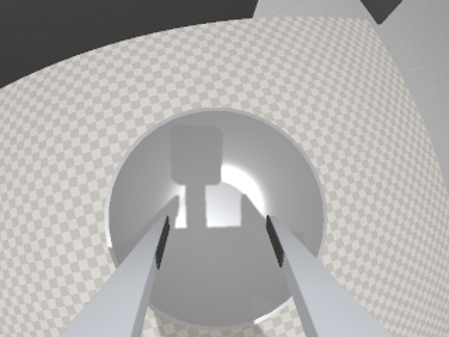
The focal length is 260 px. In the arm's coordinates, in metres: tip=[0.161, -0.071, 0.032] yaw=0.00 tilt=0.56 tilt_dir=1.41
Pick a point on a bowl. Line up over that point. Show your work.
Bowl: at (215, 214)
Where the gripper would land: (205, 225)
Gap right in the image ≈ 0.008 m
Gap up in the image ≈ 0.010 m
Image right, in the arm's axes = (cos(yaw), sin(yaw)) = (cos(0.00), sin(0.00)) = (1.000, 0.000)
Image up, in the arm's axes = (-sin(yaw), cos(yaw)) = (0.000, 1.000)
Move = gap right · image right + gap up · image up = 0.008 · (1.000, 0.000) + 0.010 · (0.000, 1.000) = (0.008, 0.010) m
Goal = tip + move = (0.161, -0.071) + (0.008, 0.010) = (0.169, -0.061) m
Distance to move = √(0.008² + 0.010²) = 0.013 m
Lined up to begin with (within 0.02 m)? 0.013 < 0.02, so yes
